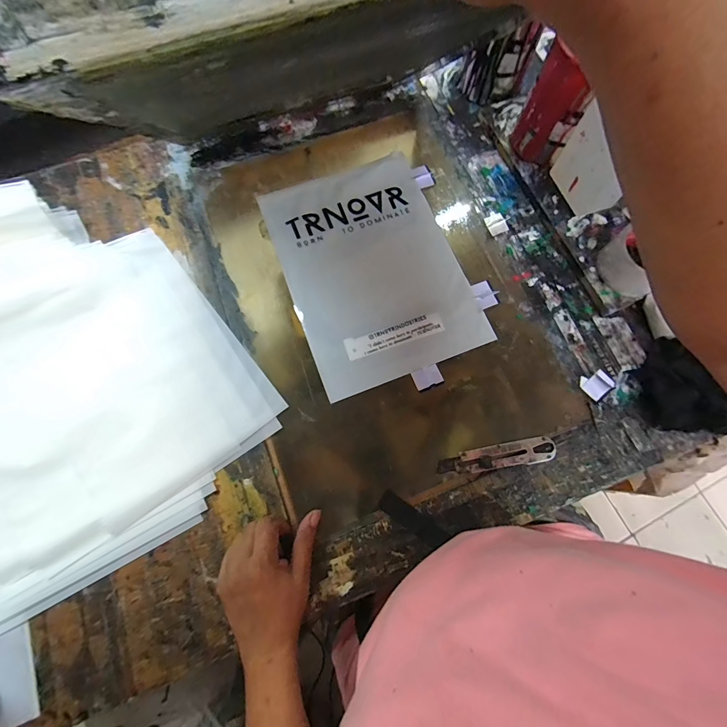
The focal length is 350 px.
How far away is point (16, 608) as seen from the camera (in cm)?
39.4

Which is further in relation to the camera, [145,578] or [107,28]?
[145,578]

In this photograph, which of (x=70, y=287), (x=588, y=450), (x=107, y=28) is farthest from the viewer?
(x=70, y=287)

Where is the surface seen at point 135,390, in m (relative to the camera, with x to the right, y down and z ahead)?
(-0.308, 0.037, 0.472)

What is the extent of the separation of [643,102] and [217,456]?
48.8 centimetres

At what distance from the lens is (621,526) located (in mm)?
1204

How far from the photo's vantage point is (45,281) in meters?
0.497

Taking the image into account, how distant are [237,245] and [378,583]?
1.657 feet

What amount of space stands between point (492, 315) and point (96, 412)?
554mm

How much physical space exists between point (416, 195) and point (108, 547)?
2.089 ft

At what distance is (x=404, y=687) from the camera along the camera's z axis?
24.3cm

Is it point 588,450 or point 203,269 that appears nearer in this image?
point 588,450

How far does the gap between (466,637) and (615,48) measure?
368 mm

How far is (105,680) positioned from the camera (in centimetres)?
38.1

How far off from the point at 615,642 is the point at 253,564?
305mm

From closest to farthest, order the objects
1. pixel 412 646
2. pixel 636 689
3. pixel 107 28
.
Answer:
1. pixel 107 28
2. pixel 636 689
3. pixel 412 646

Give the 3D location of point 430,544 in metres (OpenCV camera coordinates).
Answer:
(0.080, 0.217, 0.419)

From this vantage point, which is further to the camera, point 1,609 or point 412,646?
point 1,609

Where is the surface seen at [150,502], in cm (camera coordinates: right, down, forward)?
(-26.2, 17.1, 43.1)

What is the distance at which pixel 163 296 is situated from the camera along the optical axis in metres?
0.510

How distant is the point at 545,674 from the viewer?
0.723 ft

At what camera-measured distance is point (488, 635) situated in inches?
10.48

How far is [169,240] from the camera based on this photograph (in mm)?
534
